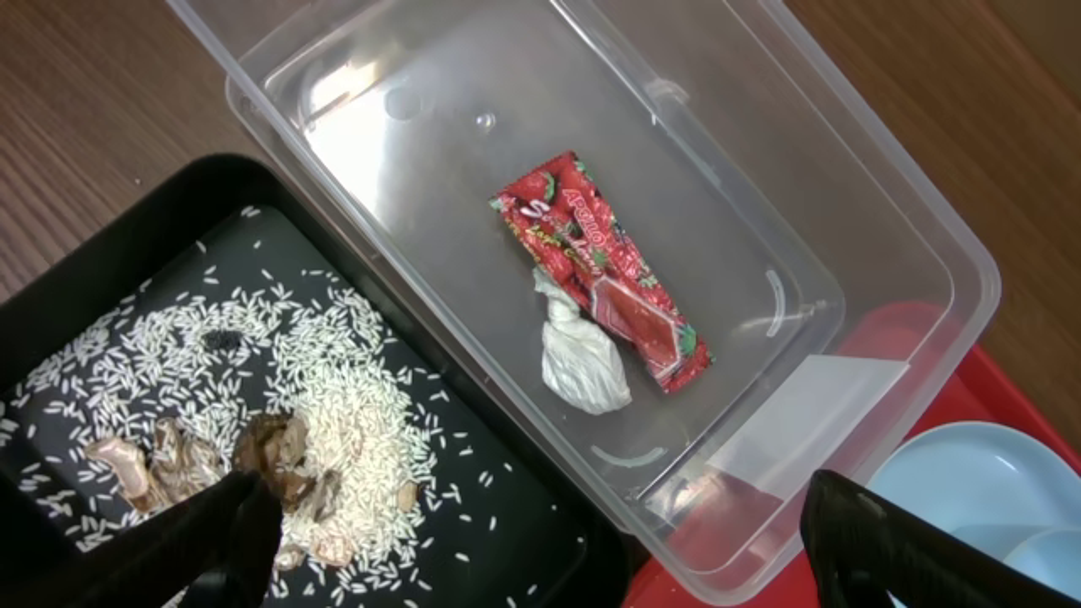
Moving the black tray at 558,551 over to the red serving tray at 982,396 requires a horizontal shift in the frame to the right.
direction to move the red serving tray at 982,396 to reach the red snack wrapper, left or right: left
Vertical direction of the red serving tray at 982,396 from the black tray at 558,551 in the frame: up
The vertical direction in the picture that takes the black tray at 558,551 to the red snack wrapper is up.
